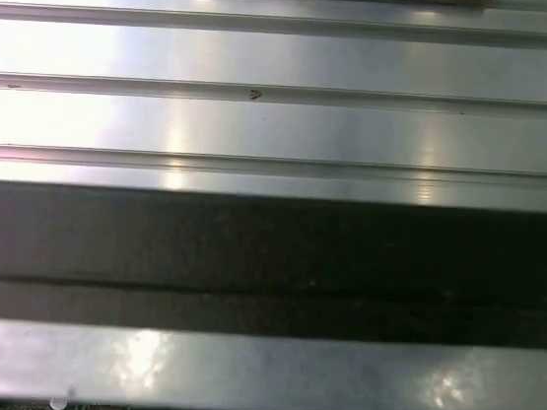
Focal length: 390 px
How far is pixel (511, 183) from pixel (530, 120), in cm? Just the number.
3.7
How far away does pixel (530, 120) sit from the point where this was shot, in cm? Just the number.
21.1
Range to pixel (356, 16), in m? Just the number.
0.216
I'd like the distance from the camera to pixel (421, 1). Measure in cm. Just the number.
21.7
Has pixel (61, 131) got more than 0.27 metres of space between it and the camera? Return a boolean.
False
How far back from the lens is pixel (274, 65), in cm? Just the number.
21.6
